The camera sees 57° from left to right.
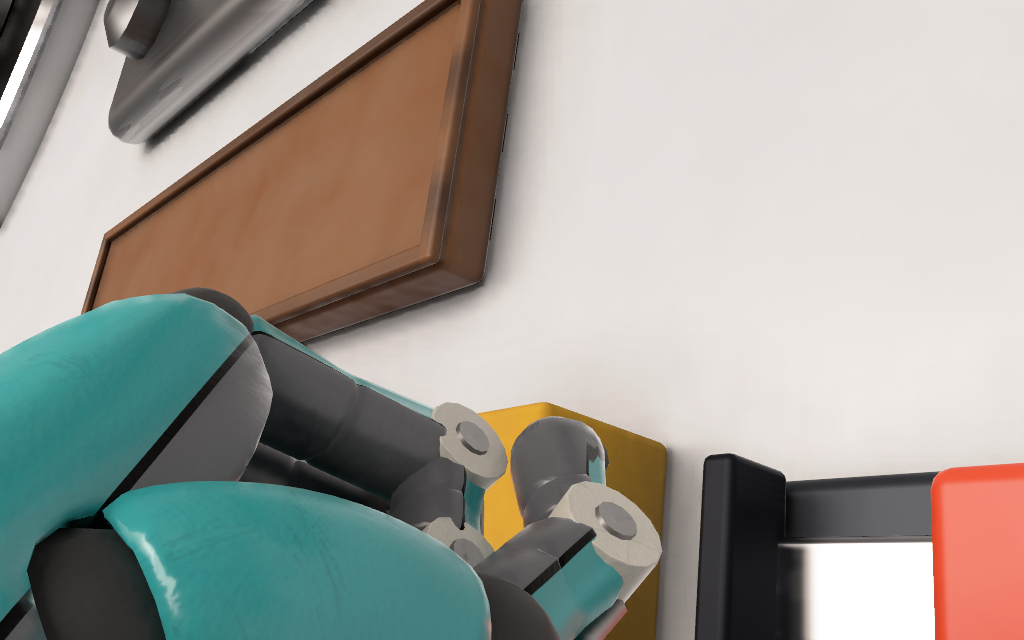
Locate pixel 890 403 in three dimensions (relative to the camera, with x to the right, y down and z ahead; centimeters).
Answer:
(7.8, 1.7, 19.5)

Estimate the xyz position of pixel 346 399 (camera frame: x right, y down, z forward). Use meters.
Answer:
(-0.016, 0.008, 0.093)

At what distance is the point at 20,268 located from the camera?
3.133ft

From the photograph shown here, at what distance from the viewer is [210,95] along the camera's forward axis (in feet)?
2.096

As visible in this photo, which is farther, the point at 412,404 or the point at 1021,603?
the point at 1021,603

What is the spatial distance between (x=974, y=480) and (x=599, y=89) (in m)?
0.192

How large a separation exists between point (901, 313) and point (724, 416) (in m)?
0.048

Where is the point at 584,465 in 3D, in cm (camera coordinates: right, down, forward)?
(0.8, 1.5, 9.9)

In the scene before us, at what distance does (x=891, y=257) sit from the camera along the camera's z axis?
206mm

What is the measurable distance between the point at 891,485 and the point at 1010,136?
0.076 meters

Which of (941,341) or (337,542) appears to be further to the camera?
(941,341)

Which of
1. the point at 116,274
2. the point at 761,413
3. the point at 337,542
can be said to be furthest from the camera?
the point at 116,274

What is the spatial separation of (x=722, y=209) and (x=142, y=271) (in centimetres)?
41.4

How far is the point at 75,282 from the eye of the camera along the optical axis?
2.496 feet

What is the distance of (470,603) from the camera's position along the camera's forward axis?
67 millimetres

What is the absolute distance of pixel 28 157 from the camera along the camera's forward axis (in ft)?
3.610

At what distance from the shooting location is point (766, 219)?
0.236m

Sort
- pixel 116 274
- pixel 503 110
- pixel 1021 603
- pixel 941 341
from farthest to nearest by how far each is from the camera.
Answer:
pixel 116 274, pixel 503 110, pixel 941 341, pixel 1021 603

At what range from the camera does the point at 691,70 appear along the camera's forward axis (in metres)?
0.275

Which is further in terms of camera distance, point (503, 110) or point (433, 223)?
point (503, 110)

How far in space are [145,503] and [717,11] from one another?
25.2 cm

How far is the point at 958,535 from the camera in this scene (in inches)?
5.79

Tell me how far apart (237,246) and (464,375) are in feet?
0.621
